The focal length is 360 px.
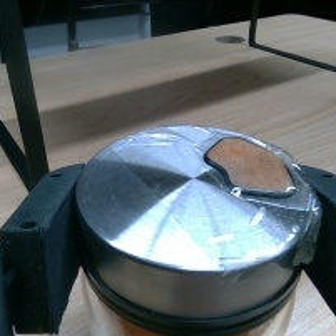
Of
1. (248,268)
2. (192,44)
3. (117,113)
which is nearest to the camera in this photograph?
(248,268)

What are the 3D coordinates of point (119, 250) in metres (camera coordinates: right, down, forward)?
(-0.009, 0.014, 0.063)

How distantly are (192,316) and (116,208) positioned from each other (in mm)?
25

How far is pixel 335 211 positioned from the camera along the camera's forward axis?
7.4cm

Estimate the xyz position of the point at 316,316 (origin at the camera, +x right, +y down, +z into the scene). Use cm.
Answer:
(6.4, 6.5, 16.0)

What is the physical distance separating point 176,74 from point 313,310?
1.067 ft

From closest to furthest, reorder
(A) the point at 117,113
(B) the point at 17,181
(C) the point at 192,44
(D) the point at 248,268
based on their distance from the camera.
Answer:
1. (D) the point at 248,268
2. (B) the point at 17,181
3. (A) the point at 117,113
4. (C) the point at 192,44

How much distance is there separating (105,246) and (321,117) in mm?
309

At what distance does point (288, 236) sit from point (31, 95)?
0.536ft

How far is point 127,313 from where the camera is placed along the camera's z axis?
68 mm

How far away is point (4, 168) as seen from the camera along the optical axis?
0.841ft

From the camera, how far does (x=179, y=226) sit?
0.219 feet

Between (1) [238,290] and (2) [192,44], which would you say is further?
(2) [192,44]

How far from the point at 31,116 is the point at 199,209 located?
0.152 m

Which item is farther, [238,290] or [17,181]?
[17,181]

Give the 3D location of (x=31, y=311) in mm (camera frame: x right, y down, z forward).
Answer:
(-25, 26, 65)

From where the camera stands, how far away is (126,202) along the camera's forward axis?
7.2cm

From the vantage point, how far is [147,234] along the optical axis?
65 millimetres

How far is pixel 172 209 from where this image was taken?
0.229 feet

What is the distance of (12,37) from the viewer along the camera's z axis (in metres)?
0.172

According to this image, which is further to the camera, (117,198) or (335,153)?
(335,153)

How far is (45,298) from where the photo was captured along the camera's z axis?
0.064 m
